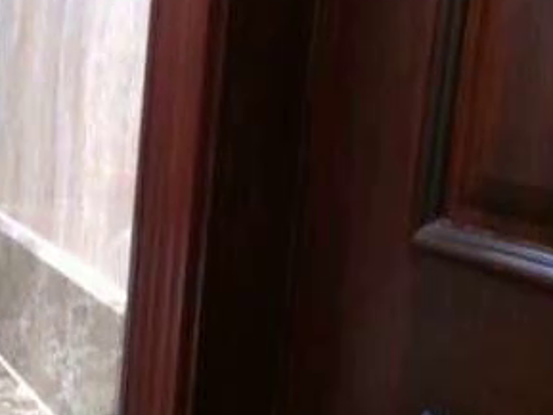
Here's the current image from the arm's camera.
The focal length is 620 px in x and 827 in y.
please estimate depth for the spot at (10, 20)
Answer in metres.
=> Somewhere near 0.736 metres.
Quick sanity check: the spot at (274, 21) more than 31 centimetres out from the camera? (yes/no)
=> Yes
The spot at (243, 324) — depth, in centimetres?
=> It's roughly 52.6 centimetres from the lens.
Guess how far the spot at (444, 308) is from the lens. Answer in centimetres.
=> That's 43.8 centimetres.
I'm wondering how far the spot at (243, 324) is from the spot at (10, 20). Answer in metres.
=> It comes to 0.433 metres.
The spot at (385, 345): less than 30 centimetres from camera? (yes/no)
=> No
